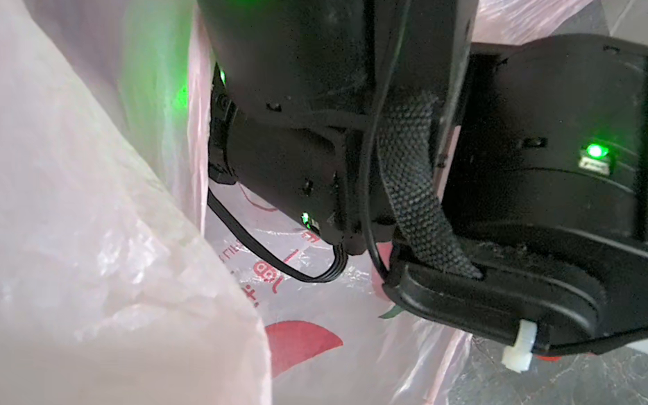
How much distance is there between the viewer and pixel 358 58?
11.9 cm

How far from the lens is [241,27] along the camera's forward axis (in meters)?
0.109

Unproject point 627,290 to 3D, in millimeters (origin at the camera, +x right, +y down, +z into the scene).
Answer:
(76, 22, 137)

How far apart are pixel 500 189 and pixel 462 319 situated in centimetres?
3.6

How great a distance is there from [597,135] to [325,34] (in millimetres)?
76

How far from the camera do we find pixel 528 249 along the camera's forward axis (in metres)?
0.136

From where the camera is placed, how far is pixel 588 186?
0.130 m

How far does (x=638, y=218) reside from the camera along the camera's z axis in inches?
5.02

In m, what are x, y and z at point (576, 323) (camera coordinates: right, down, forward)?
(0.064, 0.030, 0.136)

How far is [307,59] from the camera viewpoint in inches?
4.53

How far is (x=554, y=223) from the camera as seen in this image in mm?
127

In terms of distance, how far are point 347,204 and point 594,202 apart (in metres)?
0.062

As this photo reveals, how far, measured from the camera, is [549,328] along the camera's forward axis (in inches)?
5.51

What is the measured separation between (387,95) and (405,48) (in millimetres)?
13

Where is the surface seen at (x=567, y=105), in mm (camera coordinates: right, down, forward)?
(62, -23, 142)

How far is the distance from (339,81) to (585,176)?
6.4 centimetres

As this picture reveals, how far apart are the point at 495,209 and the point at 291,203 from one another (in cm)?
6.2

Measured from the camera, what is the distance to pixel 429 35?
109mm
